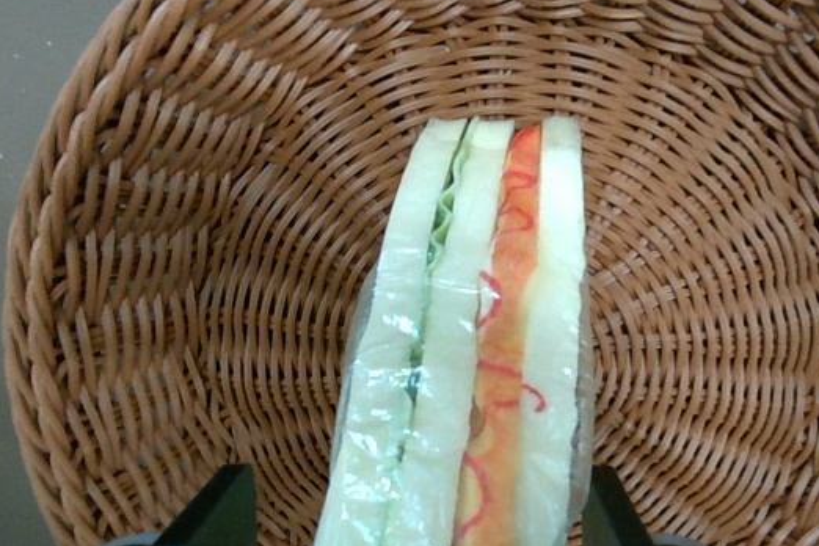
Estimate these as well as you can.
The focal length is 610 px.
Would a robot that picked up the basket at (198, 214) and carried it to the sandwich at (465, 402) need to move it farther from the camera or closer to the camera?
Closer.
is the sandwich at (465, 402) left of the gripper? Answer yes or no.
No.
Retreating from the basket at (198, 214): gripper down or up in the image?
Down.
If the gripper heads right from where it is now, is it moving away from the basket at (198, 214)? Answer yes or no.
Yes.
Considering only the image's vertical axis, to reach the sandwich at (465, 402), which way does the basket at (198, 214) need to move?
Down.
